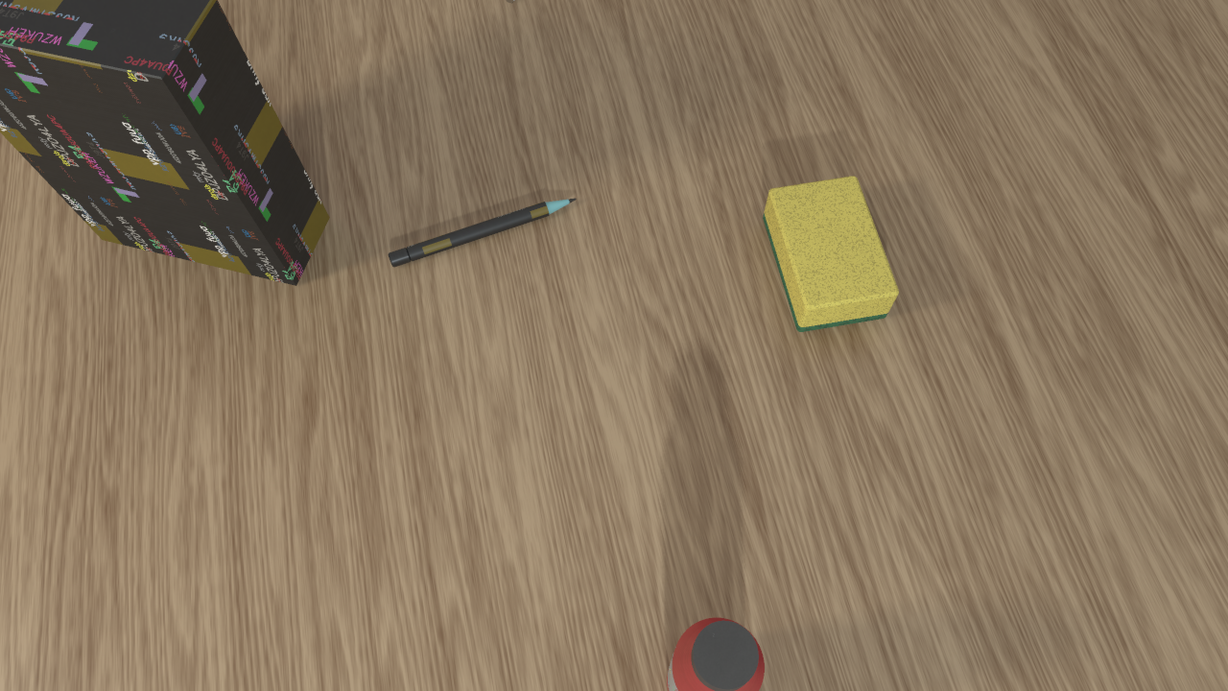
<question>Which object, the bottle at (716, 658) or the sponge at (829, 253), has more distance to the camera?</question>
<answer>the sponge</answer>
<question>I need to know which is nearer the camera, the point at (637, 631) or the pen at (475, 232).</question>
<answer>the point at (637, 631)</answer>
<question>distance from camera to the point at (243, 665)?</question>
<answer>523 mm</answer>
